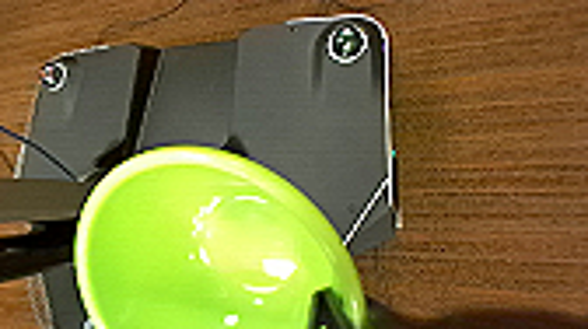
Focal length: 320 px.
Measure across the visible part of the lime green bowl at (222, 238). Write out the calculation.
Physical span ≈ 10.6 cm
Edges: (78, 238), (337, 238)
Span in pixels = 337 - 78 = 259 px
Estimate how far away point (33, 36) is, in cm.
89.4
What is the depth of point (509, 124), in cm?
58.0
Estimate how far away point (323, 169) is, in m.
0.433
